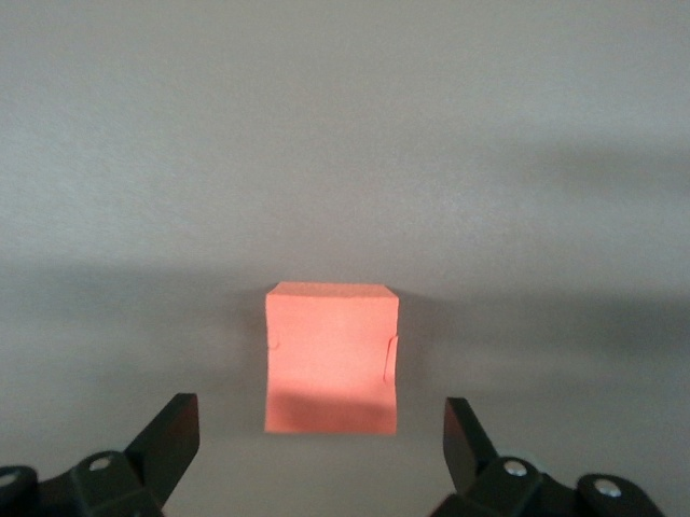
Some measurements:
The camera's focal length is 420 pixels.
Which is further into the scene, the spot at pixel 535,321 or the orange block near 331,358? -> the spot at pixel 535,321
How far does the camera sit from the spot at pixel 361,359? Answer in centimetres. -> approximately 18.2 cm
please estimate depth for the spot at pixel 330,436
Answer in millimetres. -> approximately 242 mm
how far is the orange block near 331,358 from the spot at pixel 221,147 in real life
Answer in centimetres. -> approximately 13.5 cm
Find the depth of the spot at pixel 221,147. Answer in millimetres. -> approximately 235 mm
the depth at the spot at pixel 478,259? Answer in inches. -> approximately 9.5 in
